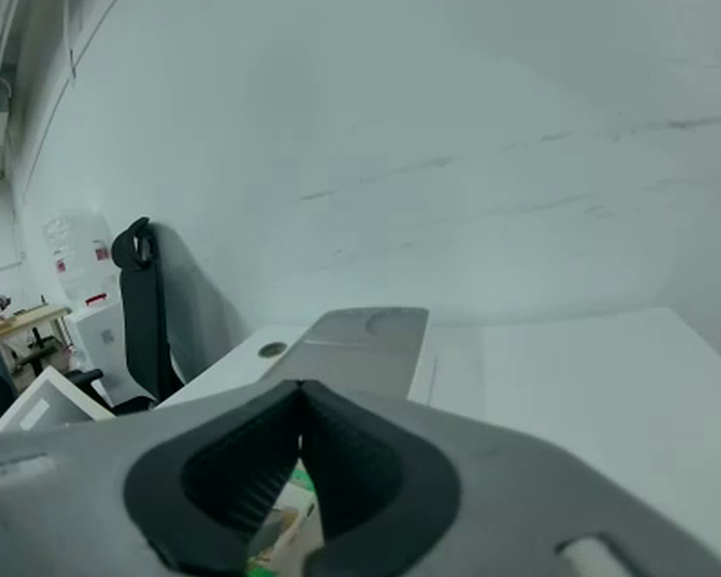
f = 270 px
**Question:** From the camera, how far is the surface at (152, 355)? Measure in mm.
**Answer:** Somewhere near 706 mm.

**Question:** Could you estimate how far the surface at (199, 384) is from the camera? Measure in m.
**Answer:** The surface at (199, 384) sits about 0.505 m away.

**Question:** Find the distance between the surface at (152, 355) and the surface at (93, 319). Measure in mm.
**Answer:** 535 mm or so.

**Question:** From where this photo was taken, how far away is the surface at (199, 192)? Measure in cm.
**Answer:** Roughly 65.6 cm.

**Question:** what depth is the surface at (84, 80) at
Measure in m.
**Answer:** Roughly 0.654 m from the viewpoint.

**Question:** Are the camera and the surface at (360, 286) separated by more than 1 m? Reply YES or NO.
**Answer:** NO.

